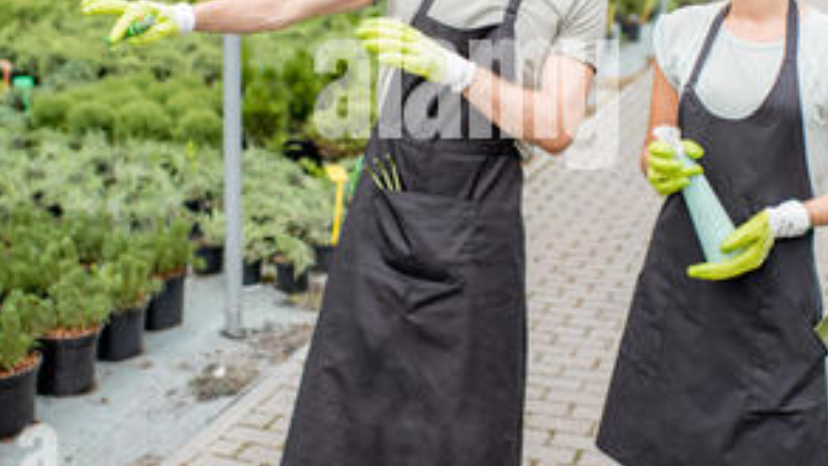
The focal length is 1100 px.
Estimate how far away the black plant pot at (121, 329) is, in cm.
388.7
